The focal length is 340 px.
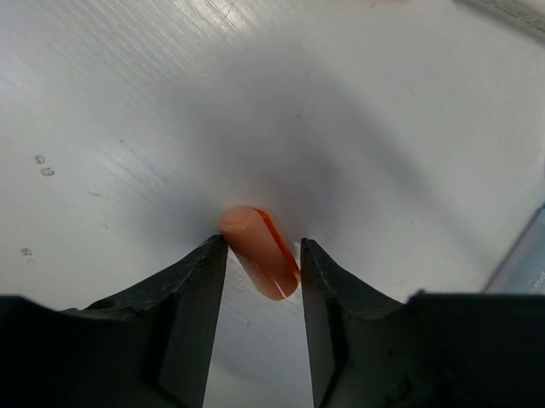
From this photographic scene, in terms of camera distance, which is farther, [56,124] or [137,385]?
[56,124]

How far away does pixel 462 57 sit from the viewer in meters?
0.132

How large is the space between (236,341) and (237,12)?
147 millimetres

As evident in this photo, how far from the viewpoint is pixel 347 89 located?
132 mm

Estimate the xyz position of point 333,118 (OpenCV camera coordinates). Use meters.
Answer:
(0.024, -0.034, 0.135)

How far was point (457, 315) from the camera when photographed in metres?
0.033

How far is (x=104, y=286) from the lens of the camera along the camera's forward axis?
0.153 meters

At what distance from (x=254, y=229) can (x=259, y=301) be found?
0.046m

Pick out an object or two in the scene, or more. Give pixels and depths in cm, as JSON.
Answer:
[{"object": "stubby orange cap", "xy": [259, 251], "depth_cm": 13.7}]

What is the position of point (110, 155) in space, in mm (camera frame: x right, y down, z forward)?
(-63, -19, 132)

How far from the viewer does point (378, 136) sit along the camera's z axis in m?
0.140

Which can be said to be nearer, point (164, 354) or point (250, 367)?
point (164, 354)

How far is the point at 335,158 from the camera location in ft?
0.465

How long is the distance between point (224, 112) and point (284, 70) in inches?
1.08

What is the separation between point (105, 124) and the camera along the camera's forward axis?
127 millimetres

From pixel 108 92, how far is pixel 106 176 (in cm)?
3.3

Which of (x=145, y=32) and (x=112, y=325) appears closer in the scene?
(x=112, y=325)

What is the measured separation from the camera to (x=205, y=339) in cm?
10.9
